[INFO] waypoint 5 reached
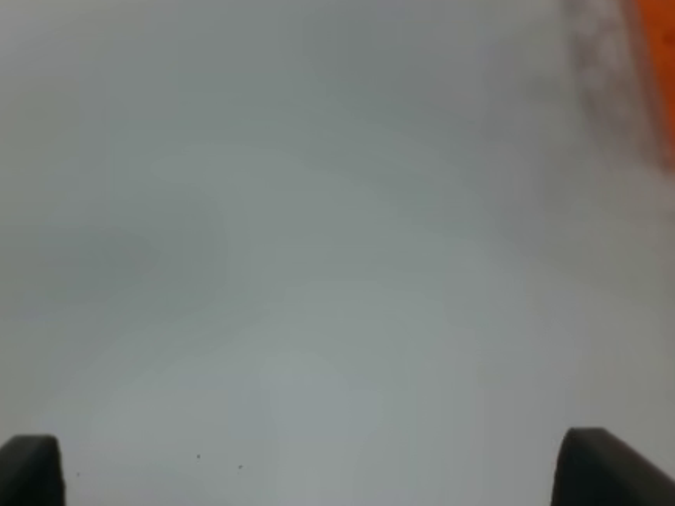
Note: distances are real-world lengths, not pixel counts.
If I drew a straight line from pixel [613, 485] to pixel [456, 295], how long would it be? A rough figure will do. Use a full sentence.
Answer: Between pixel [613, 485] and pixel [456, 295], the distance is 306 millimeters.
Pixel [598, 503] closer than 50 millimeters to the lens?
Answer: no
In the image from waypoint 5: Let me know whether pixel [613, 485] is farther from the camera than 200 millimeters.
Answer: no
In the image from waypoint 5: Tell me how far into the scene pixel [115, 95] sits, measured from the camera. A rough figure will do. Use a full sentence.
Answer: From where the picture was taken, pixel [115, 95] is about 454 millimeters away.
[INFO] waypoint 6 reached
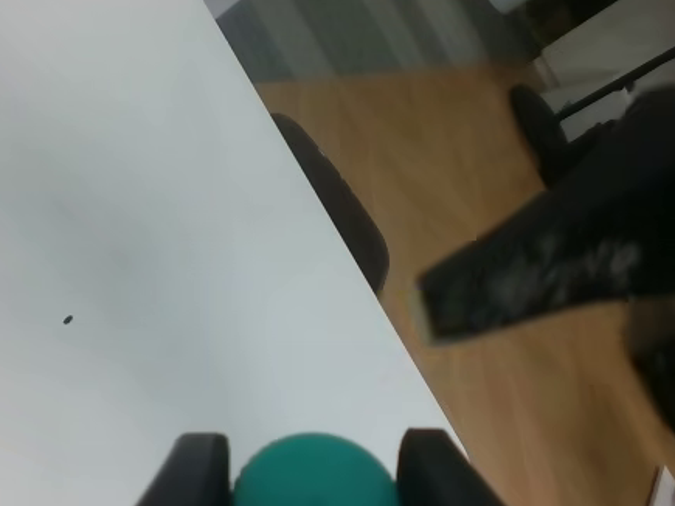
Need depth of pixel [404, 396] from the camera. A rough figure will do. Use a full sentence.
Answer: In camera coordinates, pixel [404, 396] has a depth of 717 millimeters.
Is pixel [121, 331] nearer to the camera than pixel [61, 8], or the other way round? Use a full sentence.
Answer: The nearer to the camera, of pixel [61, 8] and pixel [121, 331], is pixel [121, 331].
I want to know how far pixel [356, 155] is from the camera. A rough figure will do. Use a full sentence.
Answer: In camera coordinates, pixel [356, 155] has a depth of 2741 millimeters.
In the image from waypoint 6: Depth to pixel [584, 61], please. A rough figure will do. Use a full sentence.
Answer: Pixel [584, 61] lies at roughly 4680 millimeters from the camera.
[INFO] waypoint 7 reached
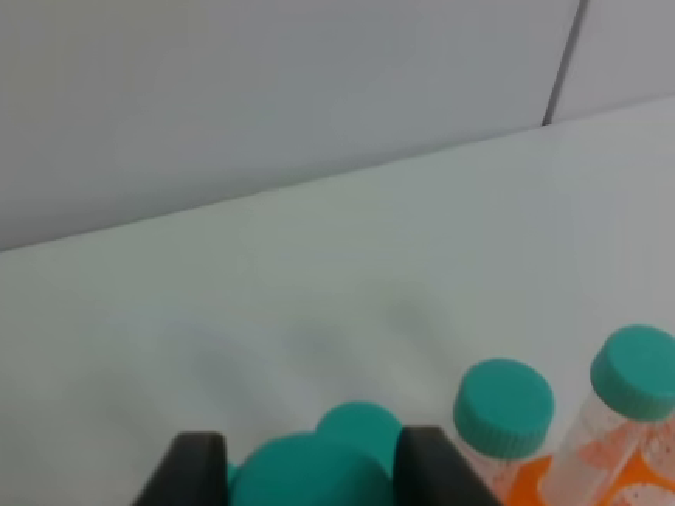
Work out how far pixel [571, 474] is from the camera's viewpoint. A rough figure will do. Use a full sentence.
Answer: The photo places pixel [571, 474] at a depth of 245 millimeters.
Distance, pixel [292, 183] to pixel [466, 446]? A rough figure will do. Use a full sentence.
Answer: From pixel [292, 183] to pixel [466, 446] it is 249 millimeters.
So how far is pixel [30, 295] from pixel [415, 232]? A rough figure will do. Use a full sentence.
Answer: The real-world distance between pixel [30, 295] and pixel [415, 232] is approximately 163 millimeters.
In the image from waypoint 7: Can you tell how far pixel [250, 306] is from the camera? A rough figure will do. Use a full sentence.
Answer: Measured from the camera, pixel [250, 306] is 370 millimeters away.
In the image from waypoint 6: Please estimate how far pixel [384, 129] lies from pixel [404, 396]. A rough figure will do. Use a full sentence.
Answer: distance from pixel [384, 129] to pixel [404, 396] is roughly 2327 millimeters
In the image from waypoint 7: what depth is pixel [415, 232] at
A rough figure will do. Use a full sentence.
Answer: The camera sees pixel [415, 232] at a depth of 410 millimeters.
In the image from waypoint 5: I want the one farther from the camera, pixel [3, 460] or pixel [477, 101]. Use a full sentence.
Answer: Out of pixel [3, 460] and pixel [477, 101], the one further from the camera is pixel [477, 101].
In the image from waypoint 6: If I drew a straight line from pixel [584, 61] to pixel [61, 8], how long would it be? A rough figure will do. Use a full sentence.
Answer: A straight line from pixel [584, 61] to pixel [61, 8] would be 4361 millimeters long.
